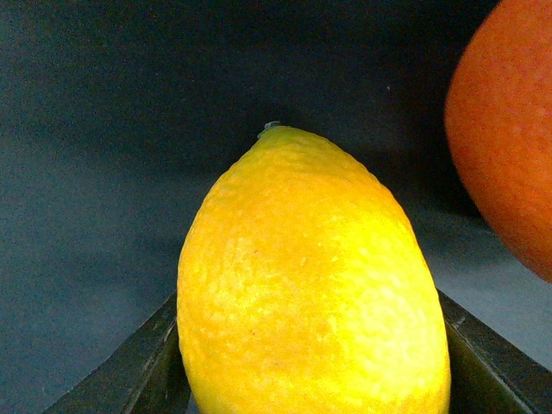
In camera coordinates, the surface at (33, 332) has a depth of 4 inches.
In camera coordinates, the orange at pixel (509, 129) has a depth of 3 inches.
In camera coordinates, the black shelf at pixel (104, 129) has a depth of 4 inches.
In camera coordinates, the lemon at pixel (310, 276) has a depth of 2 inches.
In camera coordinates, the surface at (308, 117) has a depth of 4 inches.
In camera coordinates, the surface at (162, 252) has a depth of 4 inches.
